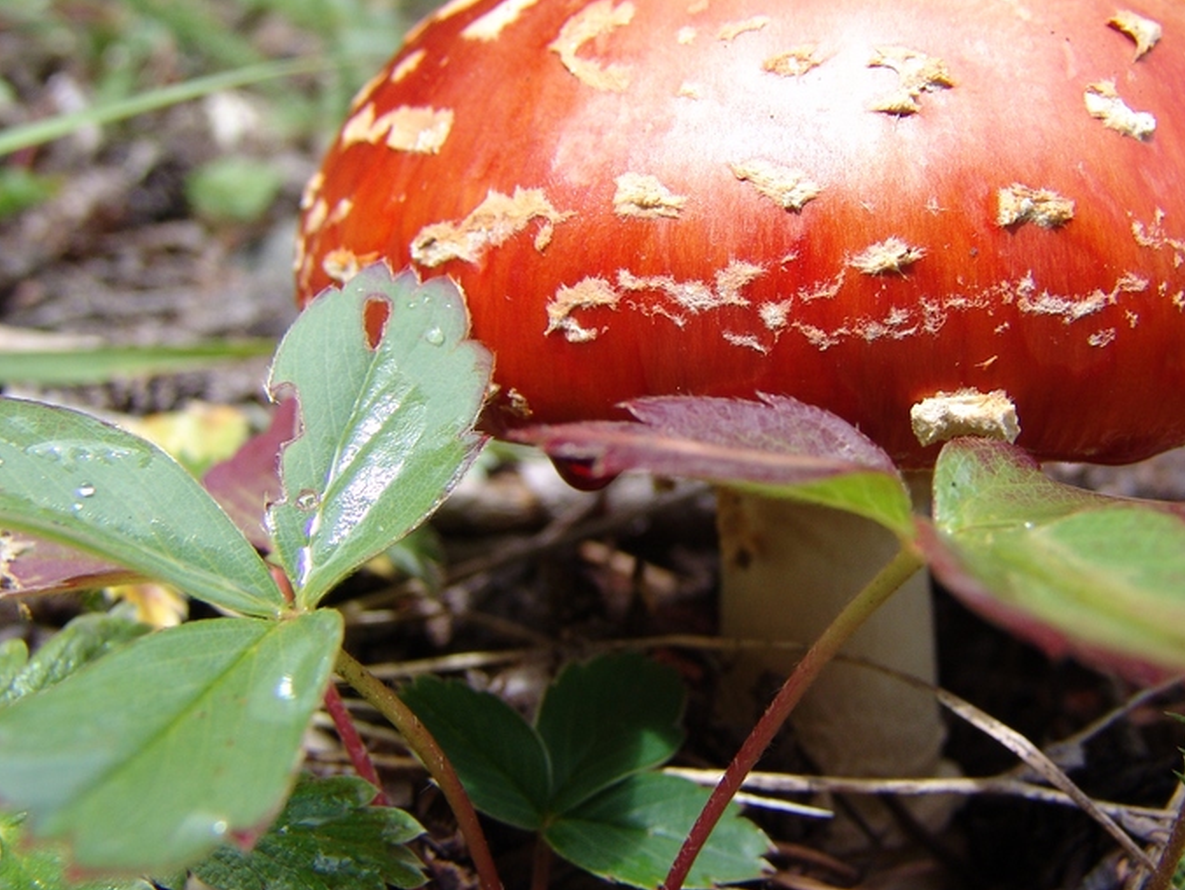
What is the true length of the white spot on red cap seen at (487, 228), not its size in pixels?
2 cm
